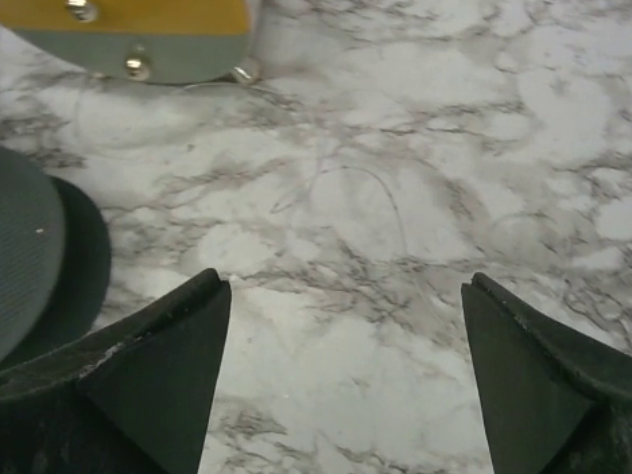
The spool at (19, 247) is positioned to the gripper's left.
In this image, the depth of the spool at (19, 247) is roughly 0.401 m.
